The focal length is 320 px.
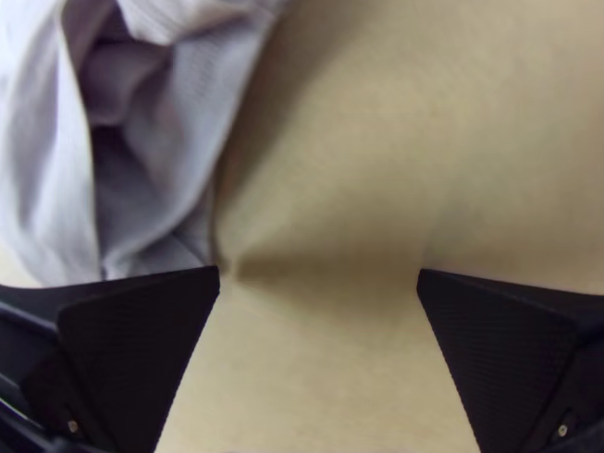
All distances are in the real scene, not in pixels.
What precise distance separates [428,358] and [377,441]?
0.05 m

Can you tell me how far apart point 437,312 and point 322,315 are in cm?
4.6

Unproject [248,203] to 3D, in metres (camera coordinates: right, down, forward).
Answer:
(-0.021, -0.009, 0.122)

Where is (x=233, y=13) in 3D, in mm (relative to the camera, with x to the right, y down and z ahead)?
(-27, -79, 98)

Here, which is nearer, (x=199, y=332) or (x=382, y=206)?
(x=199, y=332)

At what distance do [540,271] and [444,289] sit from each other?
0.07 metres

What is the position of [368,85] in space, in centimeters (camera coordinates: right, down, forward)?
(2.6, -5.5, 11.5)

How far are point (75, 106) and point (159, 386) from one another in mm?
101

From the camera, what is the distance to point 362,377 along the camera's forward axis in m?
0.12

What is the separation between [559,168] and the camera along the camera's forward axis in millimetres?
110

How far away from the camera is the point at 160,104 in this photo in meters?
0.11

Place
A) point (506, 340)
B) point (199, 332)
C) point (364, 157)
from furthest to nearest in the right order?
point (364, 157)
point (199, 332)
point (506, 340)

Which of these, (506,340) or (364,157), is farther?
(364,157)

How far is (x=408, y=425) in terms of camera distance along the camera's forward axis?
0.404 ft

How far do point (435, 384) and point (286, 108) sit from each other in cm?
13.4

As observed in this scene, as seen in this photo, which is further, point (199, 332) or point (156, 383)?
point (199, 332)

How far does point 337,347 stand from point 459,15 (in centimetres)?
15.7

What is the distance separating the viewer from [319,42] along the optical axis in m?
0.12

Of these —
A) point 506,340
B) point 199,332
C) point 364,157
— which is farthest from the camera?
point 364,157

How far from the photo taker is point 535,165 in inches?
4.36

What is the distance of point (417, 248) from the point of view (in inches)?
4.62

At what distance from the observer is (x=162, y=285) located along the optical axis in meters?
0.07

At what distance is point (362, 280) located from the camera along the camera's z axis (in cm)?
12.0
